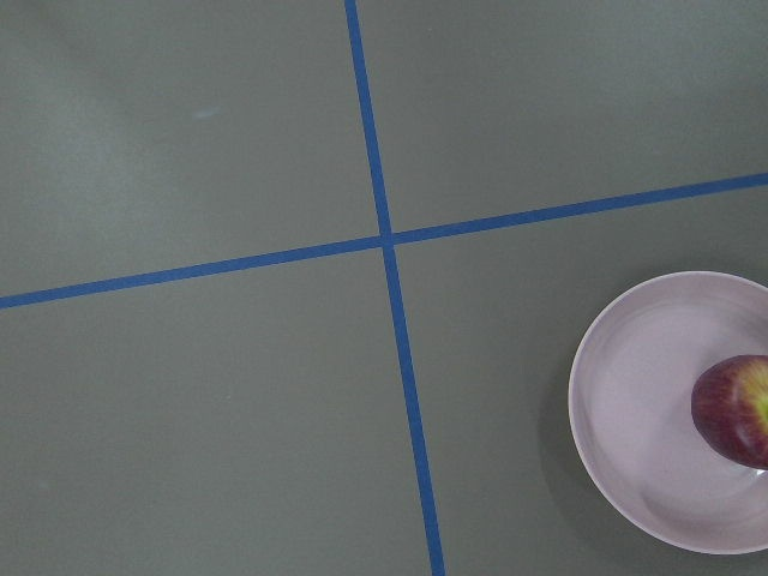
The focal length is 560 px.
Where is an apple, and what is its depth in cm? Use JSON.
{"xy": [729, 399], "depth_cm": 37.2}
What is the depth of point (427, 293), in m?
0.459
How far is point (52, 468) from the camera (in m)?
0.458
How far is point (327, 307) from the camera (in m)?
0.464
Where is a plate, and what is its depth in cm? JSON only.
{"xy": [643, 353], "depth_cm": 43.3}
